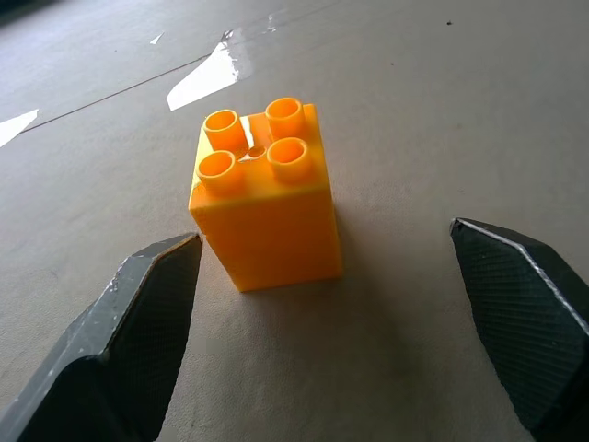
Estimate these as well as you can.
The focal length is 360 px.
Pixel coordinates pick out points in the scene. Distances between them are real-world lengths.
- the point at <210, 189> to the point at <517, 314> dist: 2.7 in
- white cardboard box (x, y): White cardboard box not found
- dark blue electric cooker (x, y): Not in this picture
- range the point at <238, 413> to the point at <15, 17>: 18.6 in
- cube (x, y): <266, 197>
